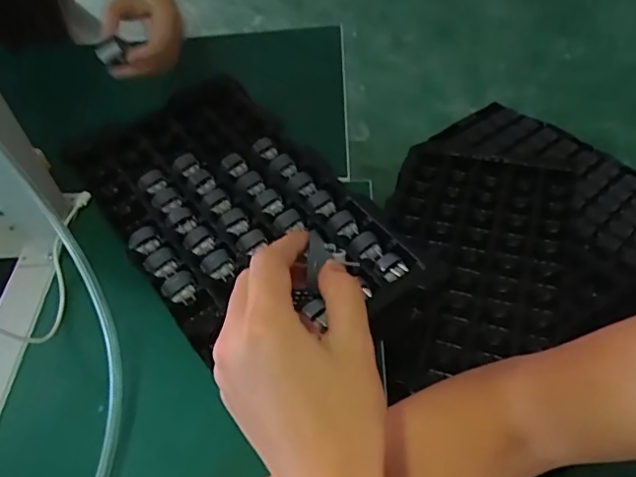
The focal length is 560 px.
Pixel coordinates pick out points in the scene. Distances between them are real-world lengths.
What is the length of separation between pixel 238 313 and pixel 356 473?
89mm

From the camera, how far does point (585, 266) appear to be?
0.611 meters

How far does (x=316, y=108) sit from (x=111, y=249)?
1.342 ft

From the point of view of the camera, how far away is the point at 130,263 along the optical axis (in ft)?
1.596

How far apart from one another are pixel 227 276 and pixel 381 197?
3.655 feet

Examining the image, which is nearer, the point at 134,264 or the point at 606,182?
the point at 134,264

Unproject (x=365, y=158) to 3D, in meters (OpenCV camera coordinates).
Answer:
(0.138, -0.234, 1.639)

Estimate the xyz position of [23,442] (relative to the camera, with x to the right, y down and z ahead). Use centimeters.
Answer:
(-22.2, 15.4, 42.4)

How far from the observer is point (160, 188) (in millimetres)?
548

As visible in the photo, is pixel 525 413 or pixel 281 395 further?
pixel 525 413

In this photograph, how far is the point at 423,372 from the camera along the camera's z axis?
512mm

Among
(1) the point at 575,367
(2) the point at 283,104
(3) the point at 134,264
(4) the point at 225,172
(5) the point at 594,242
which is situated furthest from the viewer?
(2) the point at 283,104

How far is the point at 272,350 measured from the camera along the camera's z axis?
0.248m

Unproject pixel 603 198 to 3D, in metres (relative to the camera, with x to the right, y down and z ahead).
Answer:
(0.374, -0.052, 0.737)

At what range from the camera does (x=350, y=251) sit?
0.480 meters

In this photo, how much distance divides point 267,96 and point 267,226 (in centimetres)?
37.3

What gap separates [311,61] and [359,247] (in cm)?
38.2

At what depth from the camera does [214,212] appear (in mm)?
522

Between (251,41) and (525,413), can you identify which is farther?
(251,41)

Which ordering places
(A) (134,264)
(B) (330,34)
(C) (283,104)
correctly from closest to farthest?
(A) (134,264) < (B) (330,34) < (C) (283,104)

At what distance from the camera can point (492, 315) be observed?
1.805 feet

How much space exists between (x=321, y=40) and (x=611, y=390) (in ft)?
1.937

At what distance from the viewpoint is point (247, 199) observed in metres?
0.526
